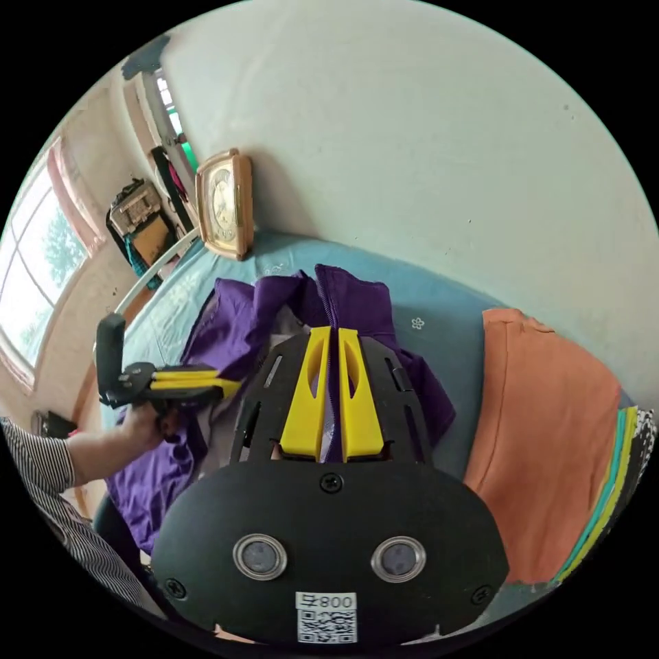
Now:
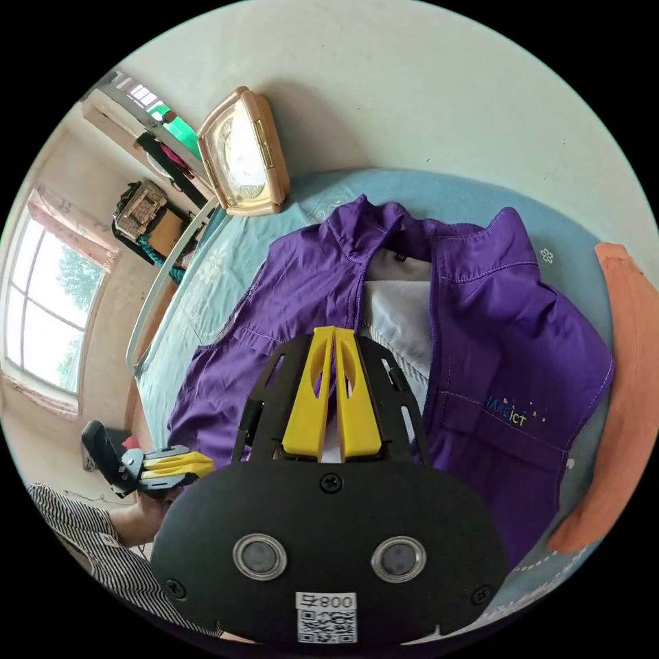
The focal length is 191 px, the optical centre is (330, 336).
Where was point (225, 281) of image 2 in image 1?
[188, 307]
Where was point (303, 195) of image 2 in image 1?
[260, 251]
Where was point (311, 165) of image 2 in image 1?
[275, 225]
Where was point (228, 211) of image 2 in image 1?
[206, 245]
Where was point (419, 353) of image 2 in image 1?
hidden
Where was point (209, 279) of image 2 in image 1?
[177, 301]
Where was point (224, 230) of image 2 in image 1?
[199, 261]
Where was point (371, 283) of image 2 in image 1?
[270, 336]
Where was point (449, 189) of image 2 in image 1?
[361, 266]
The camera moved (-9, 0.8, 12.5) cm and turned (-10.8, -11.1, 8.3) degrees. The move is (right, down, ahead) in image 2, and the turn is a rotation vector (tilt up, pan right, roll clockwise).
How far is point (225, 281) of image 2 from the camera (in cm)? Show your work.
Match in image 1: (188, 307)
Lens distortion: too large to triangulate
Estimated depth ≈ 41.9 cm
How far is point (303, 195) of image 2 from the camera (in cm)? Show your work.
Match in image 1: (260, 251)
Lens distortion: too large to triangulate
Estimated depth ≈ 38.9 cm
